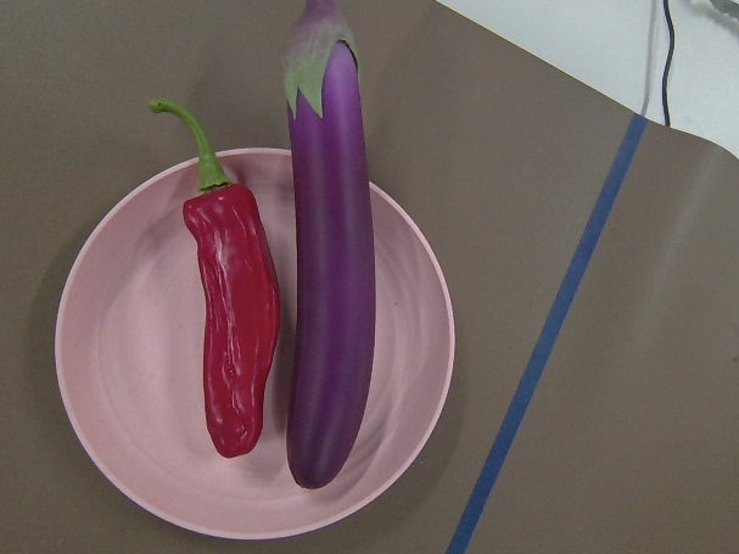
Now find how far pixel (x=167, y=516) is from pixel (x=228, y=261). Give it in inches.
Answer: 5.0 inches
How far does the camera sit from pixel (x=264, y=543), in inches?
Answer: 11.9 inches
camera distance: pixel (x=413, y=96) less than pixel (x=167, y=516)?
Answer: No
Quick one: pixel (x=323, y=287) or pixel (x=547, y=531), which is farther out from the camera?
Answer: Pixel (x=547, y=531)
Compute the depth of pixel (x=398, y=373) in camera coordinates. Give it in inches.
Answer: 12.3 inches
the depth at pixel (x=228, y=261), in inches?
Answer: 10.7 inches
